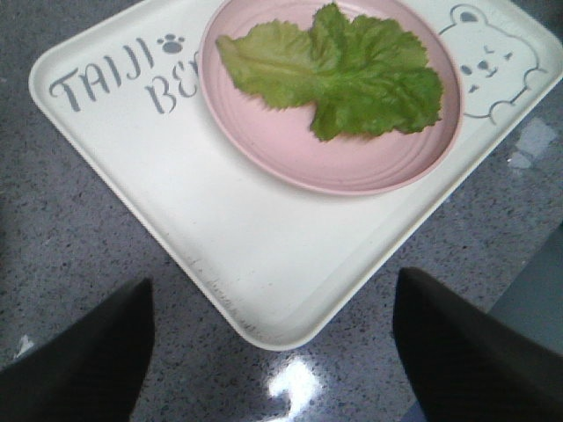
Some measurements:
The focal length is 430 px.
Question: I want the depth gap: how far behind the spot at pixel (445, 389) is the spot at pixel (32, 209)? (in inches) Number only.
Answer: 7.5

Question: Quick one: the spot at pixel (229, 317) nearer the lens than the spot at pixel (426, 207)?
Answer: Yep.

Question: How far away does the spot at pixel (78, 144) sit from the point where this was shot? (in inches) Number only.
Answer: 11.5

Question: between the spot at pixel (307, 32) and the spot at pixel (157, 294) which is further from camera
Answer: spot at pixel (307, 32)

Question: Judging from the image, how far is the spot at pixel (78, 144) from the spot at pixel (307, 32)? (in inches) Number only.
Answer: 7.3

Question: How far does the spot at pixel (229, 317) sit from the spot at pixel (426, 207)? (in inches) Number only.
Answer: 6.3

